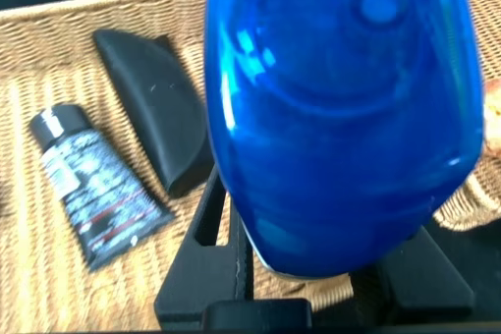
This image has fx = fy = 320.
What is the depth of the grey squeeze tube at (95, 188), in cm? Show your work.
Actual span ≈ 13.4 cm
Edge pixels: (41, 111), (135, 246)
Apparent span = √((135 - 41)² + (246 - 111)²) = 165 px
Distance from the camera = focal length · actual span / apparent span = 320 · 13.4 / 165 = 26.0 cm
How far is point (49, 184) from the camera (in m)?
0.28
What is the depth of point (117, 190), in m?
0.26
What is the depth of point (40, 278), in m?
0.25
